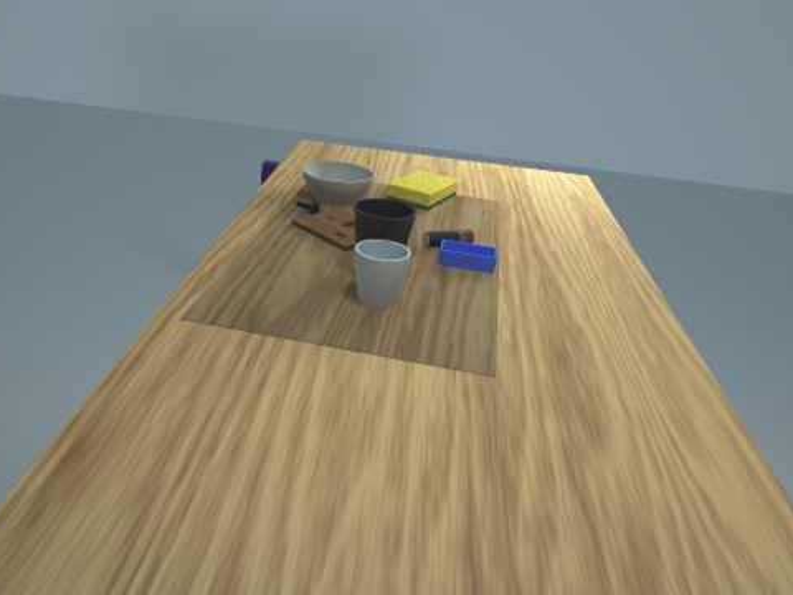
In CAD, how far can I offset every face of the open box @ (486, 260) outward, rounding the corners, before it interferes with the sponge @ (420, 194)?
17.8 cm

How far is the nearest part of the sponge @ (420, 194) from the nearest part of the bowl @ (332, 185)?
2.8 cm

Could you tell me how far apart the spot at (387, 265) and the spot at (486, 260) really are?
19.7 cm

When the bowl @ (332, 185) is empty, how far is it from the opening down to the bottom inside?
3.6 cm

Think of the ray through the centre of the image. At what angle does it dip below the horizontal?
25 degrees

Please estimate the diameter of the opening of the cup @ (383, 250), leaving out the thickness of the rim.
5.6 cm

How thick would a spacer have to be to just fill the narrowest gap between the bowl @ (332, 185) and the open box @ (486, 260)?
18.9 cm

